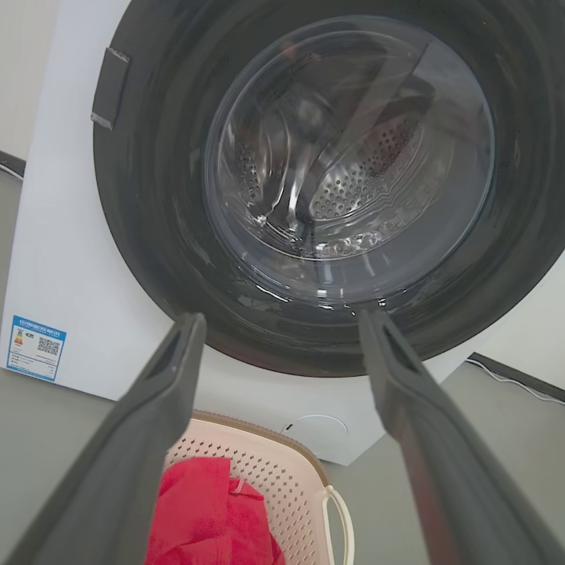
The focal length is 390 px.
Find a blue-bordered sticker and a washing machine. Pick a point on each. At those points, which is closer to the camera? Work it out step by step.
Blue-bordered sticker: pixel (38, 341), depth ≈ 51.1 cm
Washing machine: pixel (323, 153), depth ≈ 41.0 cm
Compare the depths: 41.0 < 51.1
Answer: washing machine
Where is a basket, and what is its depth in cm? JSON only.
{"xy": [276, 466], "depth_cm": 53.1}
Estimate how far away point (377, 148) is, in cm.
40.3
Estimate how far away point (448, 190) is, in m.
0.416
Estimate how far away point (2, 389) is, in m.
0.531
